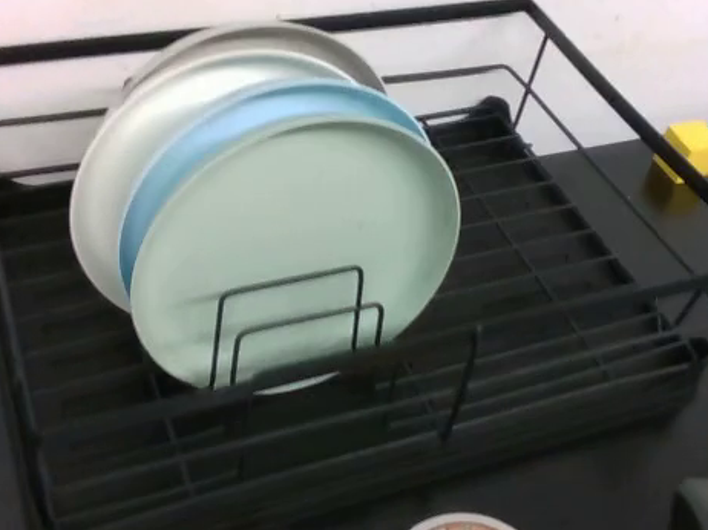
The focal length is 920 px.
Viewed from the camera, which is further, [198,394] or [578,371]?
[578,371]

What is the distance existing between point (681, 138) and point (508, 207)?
0.188 meters

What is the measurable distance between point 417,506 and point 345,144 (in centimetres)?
21.3

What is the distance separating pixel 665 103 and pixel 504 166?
198 mm

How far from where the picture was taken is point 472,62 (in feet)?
2.501

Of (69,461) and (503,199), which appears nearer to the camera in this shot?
(69,461)

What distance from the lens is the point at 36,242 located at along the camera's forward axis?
2.096ft

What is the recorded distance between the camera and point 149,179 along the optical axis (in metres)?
0.468

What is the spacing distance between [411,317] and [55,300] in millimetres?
230

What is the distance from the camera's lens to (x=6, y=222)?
642 millimetres

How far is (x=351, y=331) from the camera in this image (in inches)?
22.90

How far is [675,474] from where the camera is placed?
57.9cm

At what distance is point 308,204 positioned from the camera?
51.5 cm

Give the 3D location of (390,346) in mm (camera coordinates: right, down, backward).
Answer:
(17, 40, -448)

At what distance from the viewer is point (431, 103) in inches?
30.45

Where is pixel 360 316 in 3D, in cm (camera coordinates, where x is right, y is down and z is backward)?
(0.4, 3.2, -57.5)

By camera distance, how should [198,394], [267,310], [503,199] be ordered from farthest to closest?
[503,199], [267,310], [198,394]

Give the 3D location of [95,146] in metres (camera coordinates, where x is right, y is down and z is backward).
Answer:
(-0.133, -0.061, -0.489)

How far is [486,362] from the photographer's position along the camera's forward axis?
613 millimetres

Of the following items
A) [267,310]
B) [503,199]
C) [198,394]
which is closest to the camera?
[198,394]

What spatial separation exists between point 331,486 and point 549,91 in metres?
0.436

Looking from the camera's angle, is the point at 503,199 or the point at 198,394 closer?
the point at 198,394

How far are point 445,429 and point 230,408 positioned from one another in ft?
0.426
